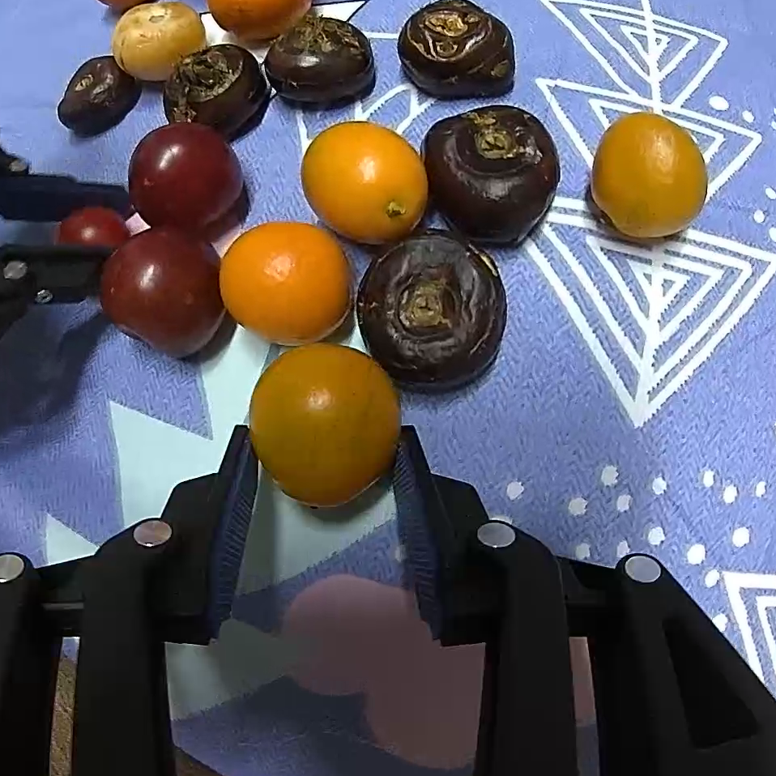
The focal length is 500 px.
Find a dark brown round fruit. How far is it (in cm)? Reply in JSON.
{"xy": [433, 305], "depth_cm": 12.4}
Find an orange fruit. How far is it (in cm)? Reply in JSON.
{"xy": [325, 407], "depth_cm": 10.3}
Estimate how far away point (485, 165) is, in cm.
13.1
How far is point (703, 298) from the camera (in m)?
0.119
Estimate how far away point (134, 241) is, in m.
0.142
